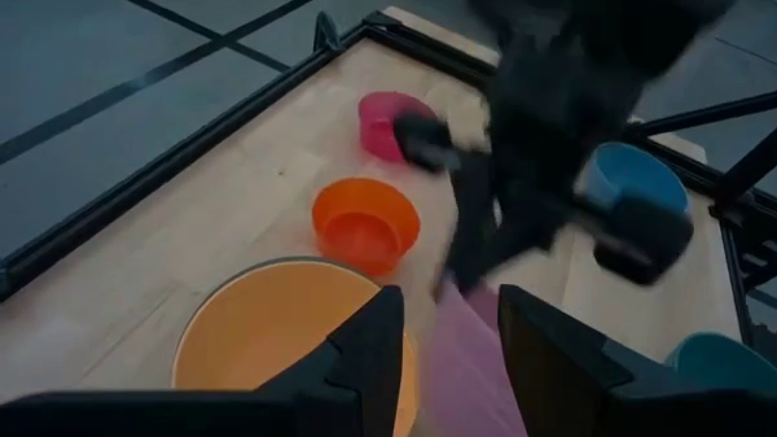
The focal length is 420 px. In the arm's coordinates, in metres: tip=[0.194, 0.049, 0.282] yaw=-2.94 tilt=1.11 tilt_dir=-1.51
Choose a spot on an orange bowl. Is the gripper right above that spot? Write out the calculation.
Orange bowl: at (367, 221)
Where the gripper would land: below the picture
Offset right in the picture ≈ 0.003 m
Offset up in the picture ≈ 0.292 m
Picture right, in the arm's axes = (cos(yaw), sin(yaw)) = (cos(-2.94), sin(-2.94)) = (-0.980, -0.200)
Picture up, in the arm's axes = (-sin(yaw), cos(yaw)) = (0.200, -0.980)
Move = offset right × picture right + offset up × picture up = 0.003 × (-0.980, -0.200) + 0.292 × (0.200, -0.980) = (0.055, -0.287) m
Goal = tip + move = (0.194, 0.049) + (0.055, -0.287) = (0.249, -0.238) m
Length of the move = √(0.055² + (-0.287)²) = 0.292 m
Lined up (within 0.02 m)? 0.292 ≥ 0.02, so no
